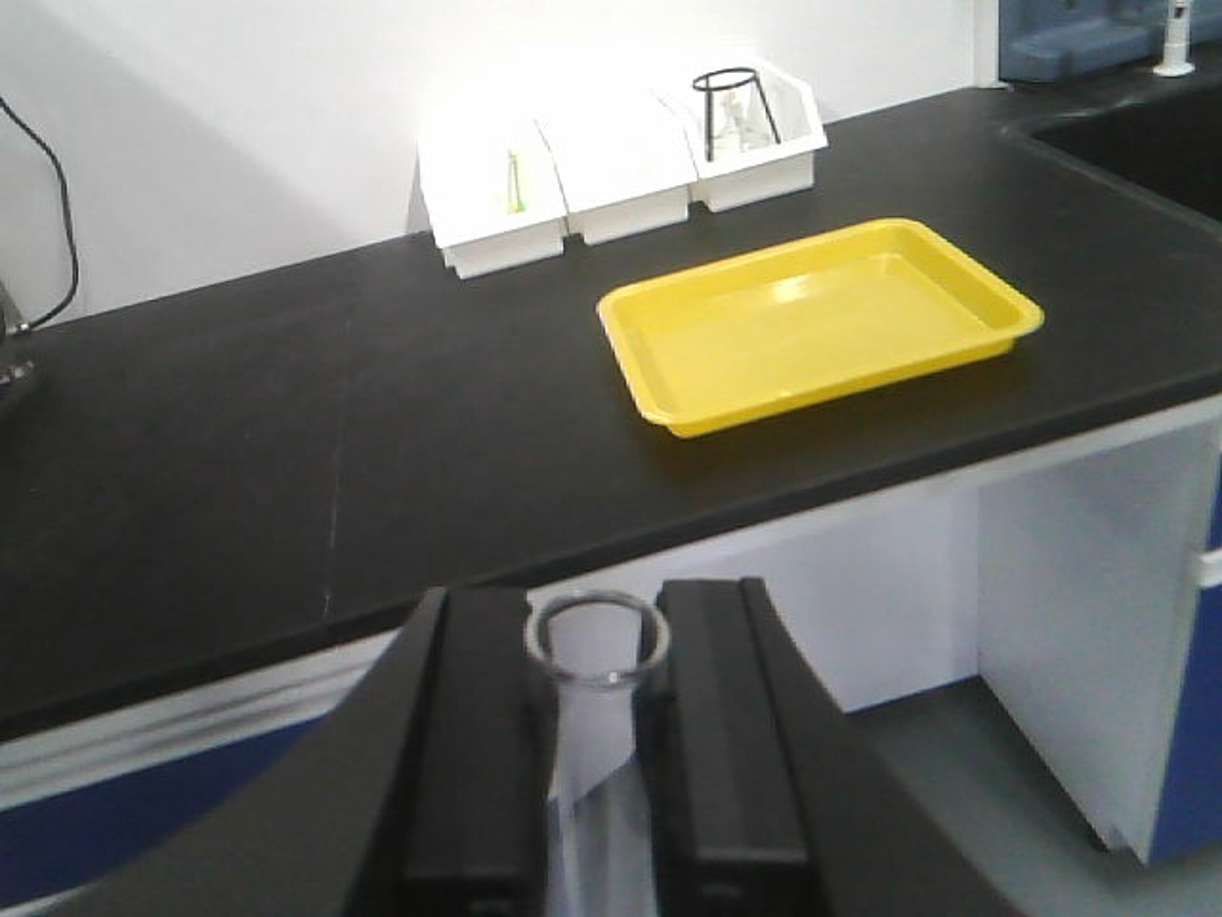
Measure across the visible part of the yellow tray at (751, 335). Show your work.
True span ≈ 32.7 cm
Edge pixels: (624, 370), (989, 272)
Span in pixels = √((989 − 624)² + (370 − 272)²) = 378 px
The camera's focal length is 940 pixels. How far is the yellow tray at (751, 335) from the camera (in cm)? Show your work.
Distance = focal length × true span / span in pixels = 940 × 32.7 / 378 = 81.3 cm
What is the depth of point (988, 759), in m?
1.291
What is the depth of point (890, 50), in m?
1.299
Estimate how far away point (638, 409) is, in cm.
81.5
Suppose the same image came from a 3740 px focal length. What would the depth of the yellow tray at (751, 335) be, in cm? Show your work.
Distance = focal length × true span / span in pixels = 3740 × 32.7 / 378 = 323.5 cm
